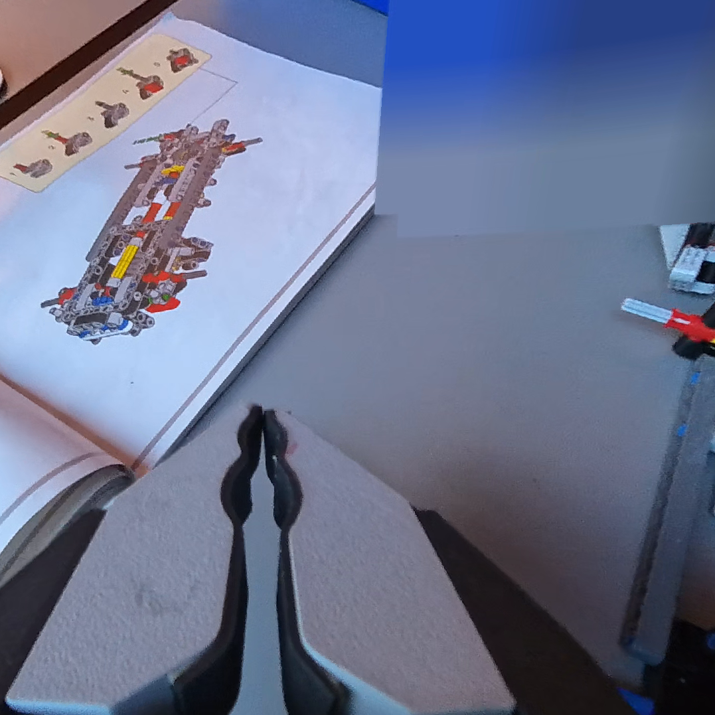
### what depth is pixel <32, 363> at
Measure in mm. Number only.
205

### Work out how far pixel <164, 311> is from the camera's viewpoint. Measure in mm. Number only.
226

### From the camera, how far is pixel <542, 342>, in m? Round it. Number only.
0.24

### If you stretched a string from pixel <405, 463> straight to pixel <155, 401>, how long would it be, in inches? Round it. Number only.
4

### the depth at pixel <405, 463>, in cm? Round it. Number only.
20

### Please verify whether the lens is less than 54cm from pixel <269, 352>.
Yes

